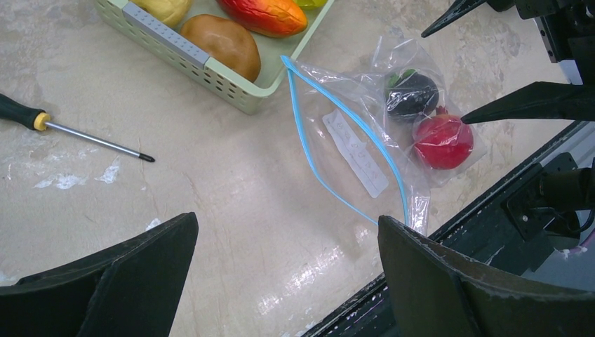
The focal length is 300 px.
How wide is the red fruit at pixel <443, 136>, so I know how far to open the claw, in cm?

7.3 centimeters

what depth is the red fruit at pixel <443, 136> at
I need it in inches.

14.8 inches

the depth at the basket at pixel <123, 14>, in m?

0.261 meters

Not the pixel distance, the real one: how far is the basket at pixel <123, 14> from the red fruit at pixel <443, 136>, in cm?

36.4 centimeters

